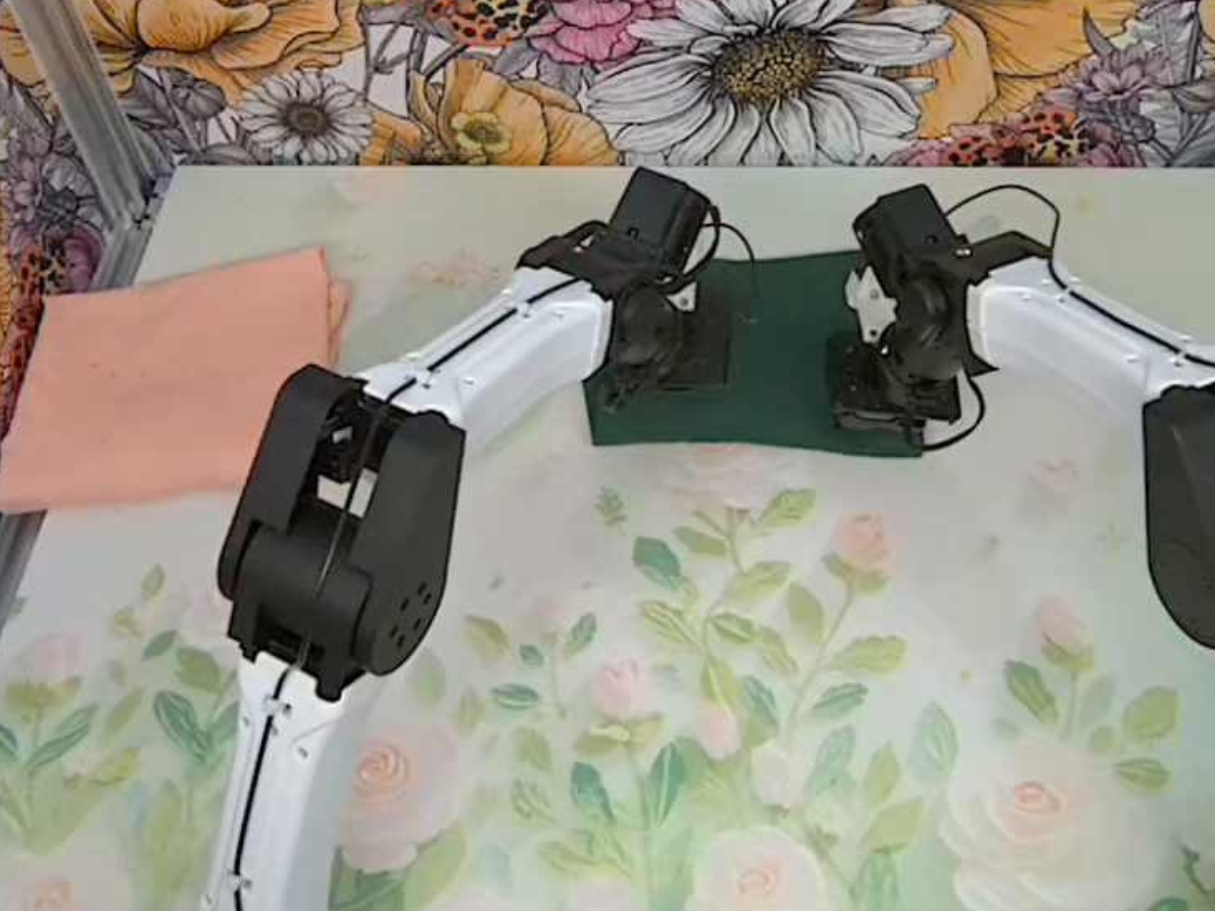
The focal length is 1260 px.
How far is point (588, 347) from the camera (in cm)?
73.8
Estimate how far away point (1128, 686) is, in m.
0.914
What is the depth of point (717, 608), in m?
0.952
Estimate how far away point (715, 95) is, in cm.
120.3
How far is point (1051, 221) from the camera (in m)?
0.816
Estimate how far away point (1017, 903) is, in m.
0.823
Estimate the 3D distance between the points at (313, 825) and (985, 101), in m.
0.878
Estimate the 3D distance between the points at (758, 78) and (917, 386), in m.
0.406
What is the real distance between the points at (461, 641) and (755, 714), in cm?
22.4
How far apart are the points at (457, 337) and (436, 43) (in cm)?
55.9
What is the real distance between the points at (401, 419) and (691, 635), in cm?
41.7
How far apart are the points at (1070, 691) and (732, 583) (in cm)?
25.8
